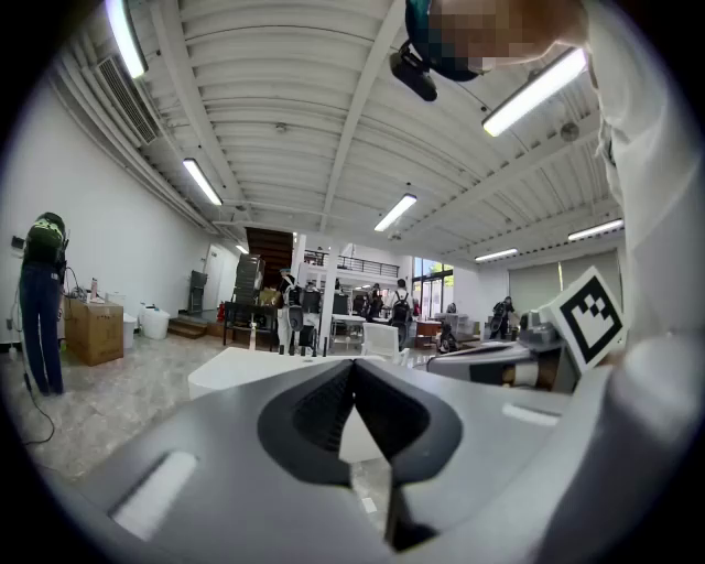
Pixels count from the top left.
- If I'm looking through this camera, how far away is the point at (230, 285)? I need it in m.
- 4.469 m
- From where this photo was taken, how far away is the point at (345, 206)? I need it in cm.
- 296.2 cm
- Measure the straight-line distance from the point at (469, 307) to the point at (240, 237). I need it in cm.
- 778.4 cm
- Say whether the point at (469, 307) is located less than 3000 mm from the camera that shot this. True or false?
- false
